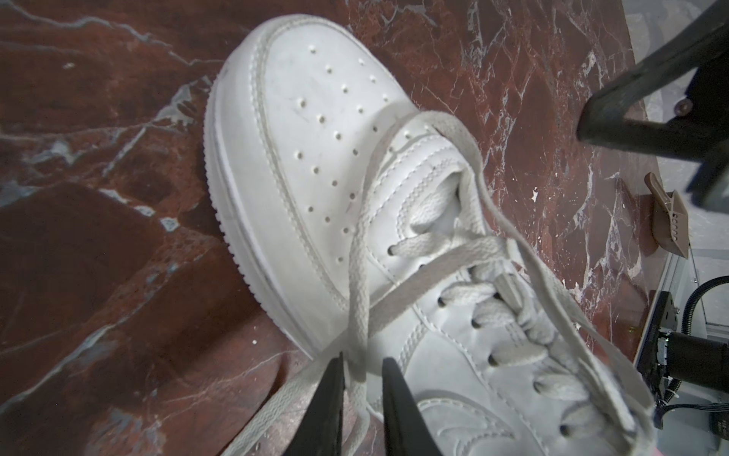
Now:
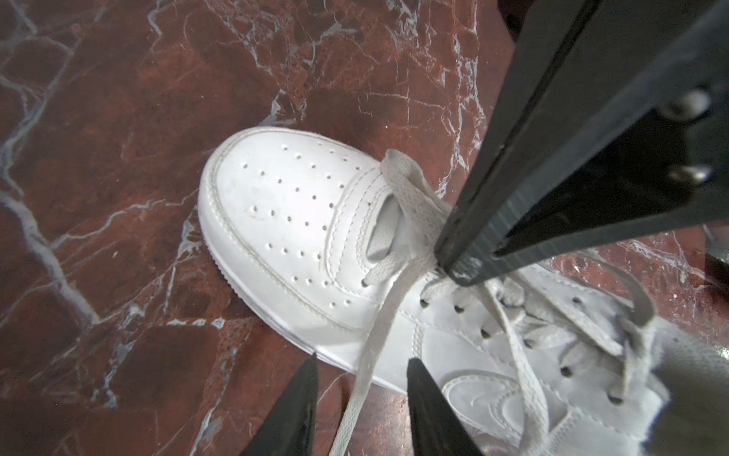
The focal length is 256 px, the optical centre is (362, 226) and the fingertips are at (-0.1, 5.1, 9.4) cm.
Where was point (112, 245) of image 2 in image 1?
[70, 52]
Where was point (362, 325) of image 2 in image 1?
[362, 299]
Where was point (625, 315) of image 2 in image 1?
[626, 391]
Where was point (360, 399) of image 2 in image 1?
[301, 386]
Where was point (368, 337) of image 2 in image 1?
[361, 317]
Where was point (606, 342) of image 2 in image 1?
[624, 414]
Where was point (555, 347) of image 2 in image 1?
[565, 400]
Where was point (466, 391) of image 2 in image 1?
[440, 417]
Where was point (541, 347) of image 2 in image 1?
[550, 395]
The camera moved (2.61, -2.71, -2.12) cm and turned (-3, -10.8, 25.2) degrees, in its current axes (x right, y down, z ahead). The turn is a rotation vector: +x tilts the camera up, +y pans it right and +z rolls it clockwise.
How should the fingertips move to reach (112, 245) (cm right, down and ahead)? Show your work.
Same point in image 1: (70, 52)
Lens distortion: small, but non-square pixels can throw off triangulation
Depth by eye ≈ 13.5 cm
Right of the camera ≈ -13.3 cm
Down from the camera ≈ 0.9 cm
From the fingertips = (right, down, depth) − fingertips = (-13.3, 0.9, 13.5) − (-0.1, 5.1, 9.4) = (-13.2, -4.2, 4.1) cm
Between the fingers? no
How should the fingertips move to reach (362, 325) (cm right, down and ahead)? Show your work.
Same point in image 1: (362, 299)
Lens distortion: small
Without the rotation = (362, 299) rotated by (3, 10.8, -25.2) degrees = (438, 269)
Disparity in x = 438 − 362 = 76 px
Pixels from centre = 438 − 362 = 76 px
Depth = (focal length × move right − pixels from centre × move ahead) / disparity = (256 × 2.61 − 76 × (-2.12)) / 76 = (668.16 − (-161.12)) / 76 = 829.28 / 76 = 10.9 cm
Right of the camera ≈ 0.0 cm
Down from the camera ≈ 3.9 cm
From the fingertips = (right, down, depth) − fingertips = (0.0, 3.9, 10.9) − (-0.1, 5.1, 9.4) = (0.1, -1.2, 1.5) cm
Between the fingers? no
